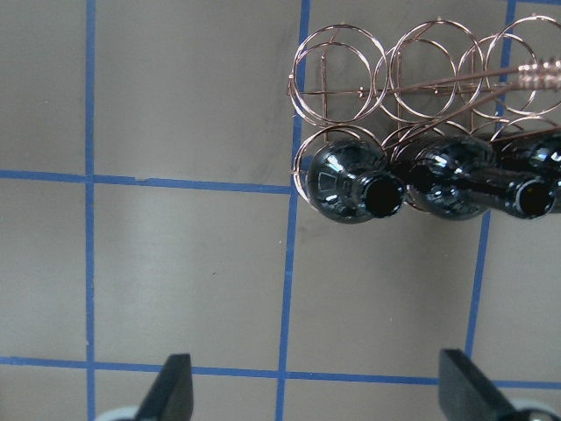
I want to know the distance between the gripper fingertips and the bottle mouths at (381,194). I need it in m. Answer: That's about 0.117 meters.
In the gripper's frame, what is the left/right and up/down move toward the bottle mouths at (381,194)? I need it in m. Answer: Go 0.047 meters right and 0.061 meters up.
